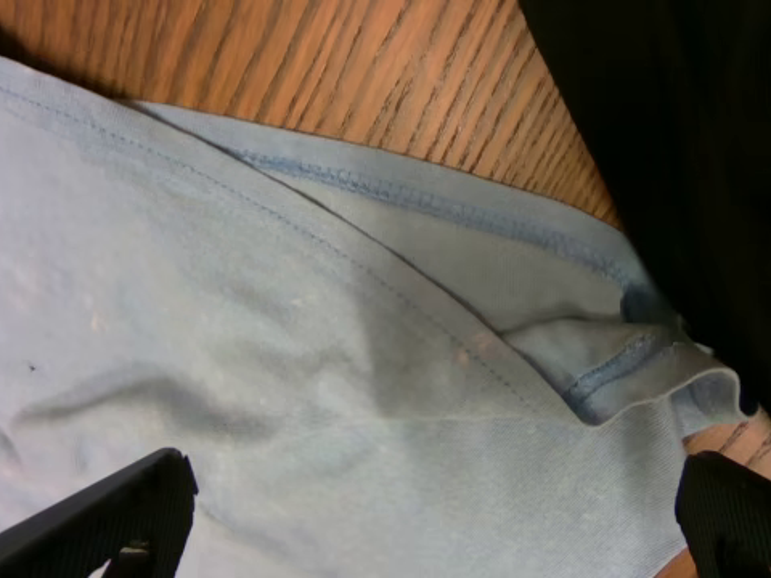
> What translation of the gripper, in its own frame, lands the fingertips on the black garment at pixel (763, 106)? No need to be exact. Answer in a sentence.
It's 8 centimetres to the right, 6 centimetres up and 6 centimetres forward.
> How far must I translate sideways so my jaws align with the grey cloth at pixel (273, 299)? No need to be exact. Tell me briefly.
Looks like 5 centimetres to the left.
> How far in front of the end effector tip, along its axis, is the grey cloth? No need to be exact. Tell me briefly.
The grey cloth: 8 centimetres.
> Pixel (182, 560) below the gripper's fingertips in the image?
Yes.
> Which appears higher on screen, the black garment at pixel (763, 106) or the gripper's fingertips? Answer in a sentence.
In the image, the black garment at pixel (763, 106) appears higher than the gripper's fingertips.
